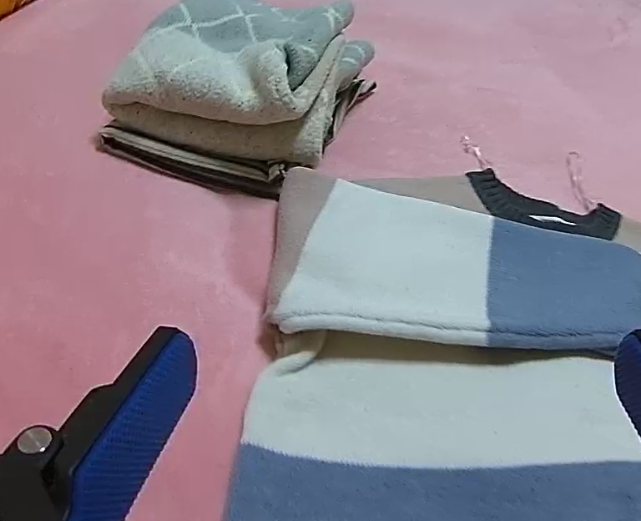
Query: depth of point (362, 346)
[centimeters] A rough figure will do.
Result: 36 centimeters
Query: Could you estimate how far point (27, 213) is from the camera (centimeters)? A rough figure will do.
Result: 42 centimeters
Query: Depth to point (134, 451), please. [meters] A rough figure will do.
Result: 0.09 meters
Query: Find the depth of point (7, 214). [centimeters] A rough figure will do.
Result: 42 centimeters
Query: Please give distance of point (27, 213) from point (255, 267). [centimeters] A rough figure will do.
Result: 23 centimeters
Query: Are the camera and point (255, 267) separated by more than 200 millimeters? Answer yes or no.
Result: Yes
